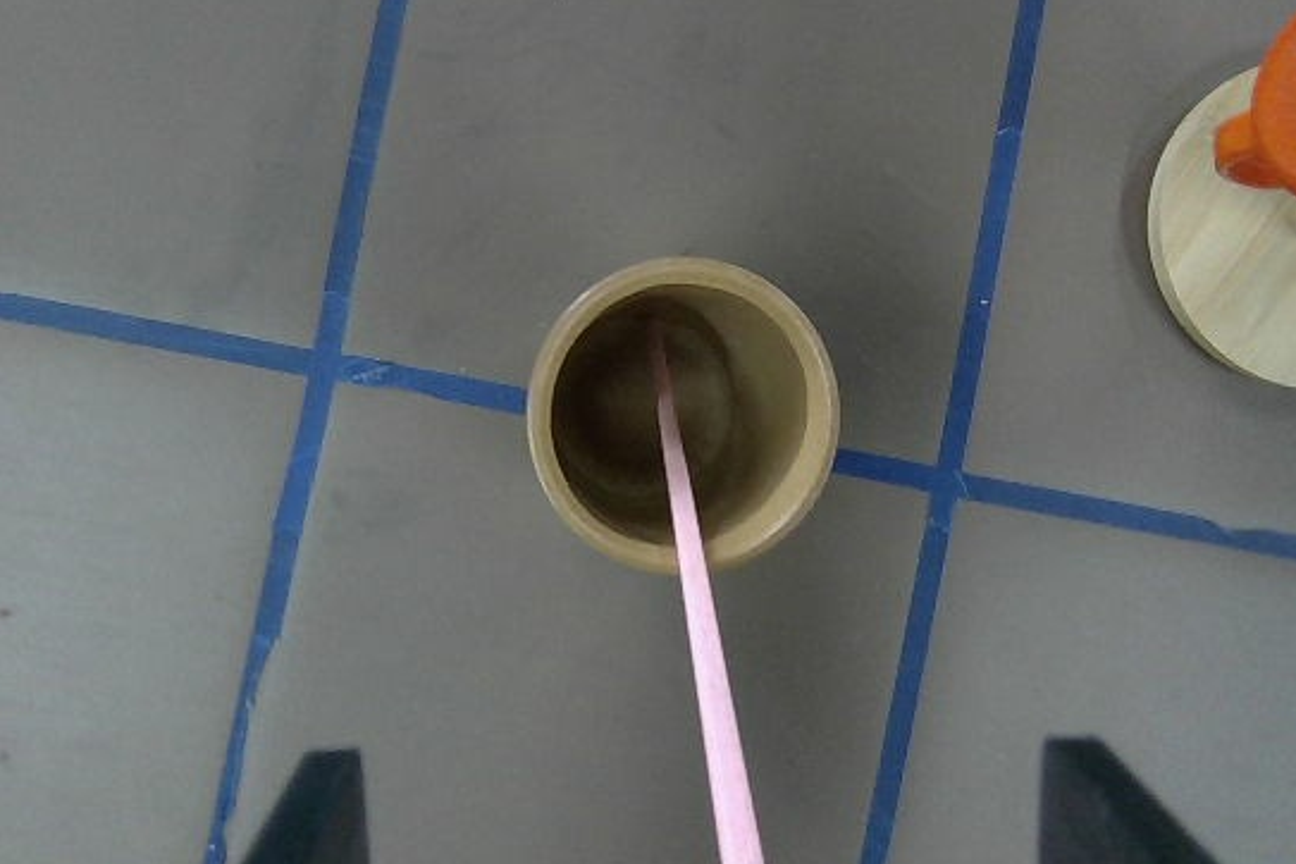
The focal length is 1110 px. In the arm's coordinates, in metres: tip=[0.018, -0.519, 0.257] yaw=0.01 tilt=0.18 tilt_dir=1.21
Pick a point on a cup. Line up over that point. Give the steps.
Cup: at (755, 380)
Spot straight below the gripper: (606, 563)
Offset right in the image ≈ 0.048 m
Offset up in the image ≈ 0.064 m
Image right, in the arm's axes = (cos(yaw), sin(yaw)) = (cos(0.01), sin(0.01)) = (1.000, 0.010)
Image up, in the arm's axes = (-sin(yaw), cos(yaw)) = (-0.010, 1.000)
Move = offset right × image right + offset up × image up = 0.048 × (1.000, 0.010) + 0.064 × (-0.010, 1.000) = (0.047, 0.064) m
Goal = tip + move = (0.018, -0.519) + (0.047, 0.064) = (0.065, -0.455) m
Distance to move = √(0.047² + 0.064²) = 0.079 m
Lined up before moving (within 0.02 m)? 0.079 ≥ 0.02, so no
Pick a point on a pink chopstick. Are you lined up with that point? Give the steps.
Pink chopstick: at (738, 838)
Spot straight below the gripper: (606, 563)
Offset right in the image ≈ 0.015 m
Offset up in the image ≈ -0.029 m
Image right, in the arm's axes = (cos(yaw), sin(yaw)) = (cos(0.01), sin(0.01)) = (1.000, 0.010)
Image up, in the arm's axes = (-sin(yaw), cos(yaw)) = (-0.010, 1.000)
Move = offset right × image right + offset up × image up = 0.015 × (1.000, 0.010) + (-0.029) × (-0.010, 1.000) = (0.015, -0.029) m
Goal = tip + move = (0.018, -0.519) + (0.015, -0.029) = (0.033, -0.548) m
Distance to move = √(0.015² + (-0.029)²) = 0.033 m
Lined up (within 0.02 m)? 0.033 ≥ 0.02, so no
